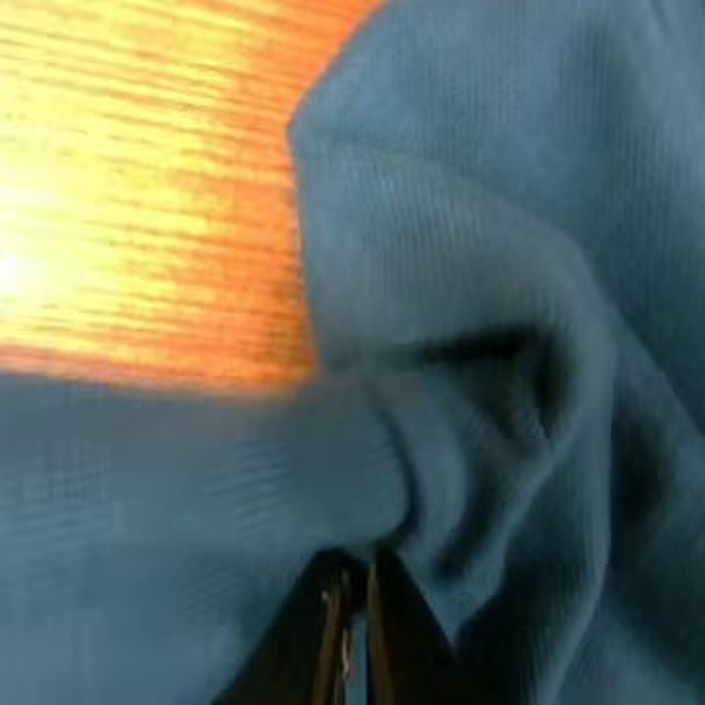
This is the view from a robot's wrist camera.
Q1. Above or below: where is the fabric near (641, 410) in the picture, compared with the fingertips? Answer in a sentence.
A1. The fabric near (641, 410) appears above the fingertips in the picture.

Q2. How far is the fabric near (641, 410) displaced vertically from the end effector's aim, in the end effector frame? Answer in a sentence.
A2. Seen from the wrist camera, the fabric sits off the gripper axis vertically, at 0.9 centimetres up.

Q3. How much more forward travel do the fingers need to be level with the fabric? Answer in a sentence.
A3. In the gripper's forward direction, the gap from the tips to the fabric measures 3.5 centimetres.

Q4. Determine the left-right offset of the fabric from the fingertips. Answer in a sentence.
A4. The lateral offset of the fabric from the gripper fingertips is 5.5 centimetres right.

